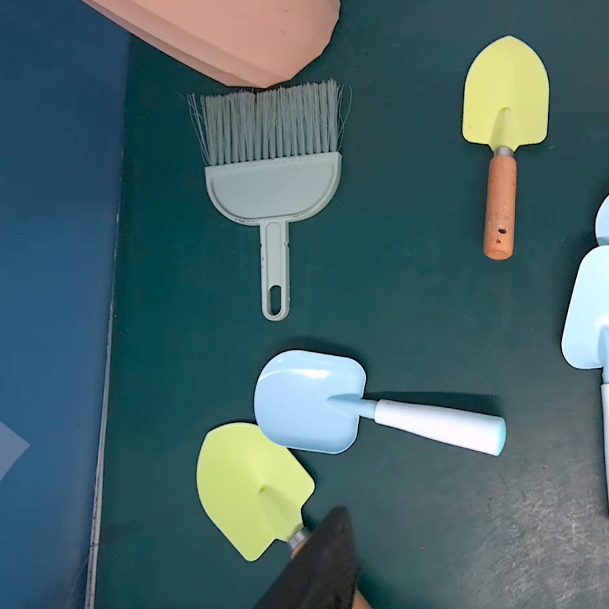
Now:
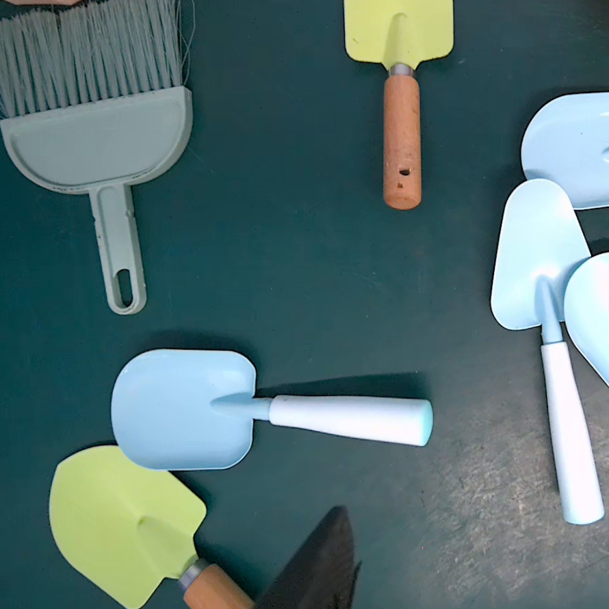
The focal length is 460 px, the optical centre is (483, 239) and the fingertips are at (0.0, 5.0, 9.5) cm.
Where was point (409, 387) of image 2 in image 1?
[487, 406]
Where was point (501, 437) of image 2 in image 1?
[561, 460]
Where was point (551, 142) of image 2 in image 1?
out of view
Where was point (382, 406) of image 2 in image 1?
[466, 418]
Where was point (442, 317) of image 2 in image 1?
[519, 351]
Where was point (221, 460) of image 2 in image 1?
[331, 446]
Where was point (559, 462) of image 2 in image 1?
out of view
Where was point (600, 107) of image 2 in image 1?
out of view
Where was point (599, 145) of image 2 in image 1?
out of view
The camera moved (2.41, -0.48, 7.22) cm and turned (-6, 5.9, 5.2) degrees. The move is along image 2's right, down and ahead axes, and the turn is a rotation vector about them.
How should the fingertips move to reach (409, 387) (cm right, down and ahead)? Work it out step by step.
In image 1: (487, 406)
Lens distortion: small
Corrected for the turn = (487, 406) rotated by (6, -5.9, -5.2) degrees = (453, 355)
Shift in x = 453 − 409 = 44 px
Pixels from centre = 453 − 483 = -30 px
Depth = (focal length × move right − pixels from centre × move ahead) ÷ shift = (460 × 2.41 − (-30) × 7.22) ÷ 44 = (1108.6 − (-216.6)) ÷ 44 = 1325.2 ÷ 44 = 30.1 cm
Right of the camera ≈ -4.8 cm
Down from the camera ≈ 9.1 cm
From the fingertips = (right, down, depth) − fingertips = (-4.8, 9.1, 30.1) − (0.0, 5.0, 9.5) = (-4.8, 4.1, 20.6) cm
Would the fingertips close on that exact spot? no
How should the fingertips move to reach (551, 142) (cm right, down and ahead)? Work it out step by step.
In image 1: out of view, so can't triangulate
Estimated depth ≈ 30.0 cm
Right of the camera ≈ 4.4 cm
Down from the camera ≈ -5.9 cm
From the fingertips = (right, down, depth) − fingertips = (4.4, -5.9, 30.0) − (0.0, 5.0, 9.5) = (4.4, -10.9, 20.5) cm
Would the fingertips close on that exact spot? no
